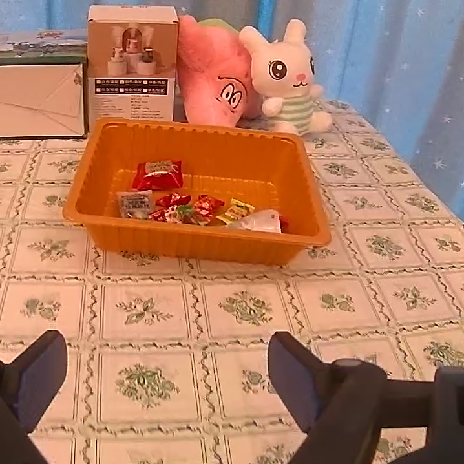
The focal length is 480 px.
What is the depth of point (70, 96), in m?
0.688
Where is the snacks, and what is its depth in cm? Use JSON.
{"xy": [201, 205], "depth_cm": 56.9}
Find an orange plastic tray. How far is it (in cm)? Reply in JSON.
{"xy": [110, 176], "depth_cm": 61.8}
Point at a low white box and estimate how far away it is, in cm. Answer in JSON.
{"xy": [0, 99], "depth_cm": 67.9}
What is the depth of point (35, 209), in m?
0.581
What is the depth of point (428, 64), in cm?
89.4
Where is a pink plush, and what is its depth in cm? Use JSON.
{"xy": [216, 86], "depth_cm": 72.6}
